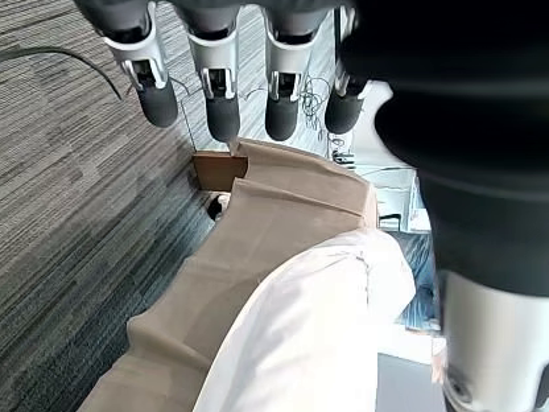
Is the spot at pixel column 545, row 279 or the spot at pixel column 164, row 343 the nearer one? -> the spot at pixel column 545, row 279
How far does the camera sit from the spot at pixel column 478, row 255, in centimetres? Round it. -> 7 cm
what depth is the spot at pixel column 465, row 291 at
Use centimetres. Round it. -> 8 cm
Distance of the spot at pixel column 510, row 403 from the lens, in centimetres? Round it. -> 9 cm
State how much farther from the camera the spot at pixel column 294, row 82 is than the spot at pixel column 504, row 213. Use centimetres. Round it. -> 9 cm
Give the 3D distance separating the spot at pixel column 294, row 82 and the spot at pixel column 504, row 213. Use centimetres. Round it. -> 11 cm
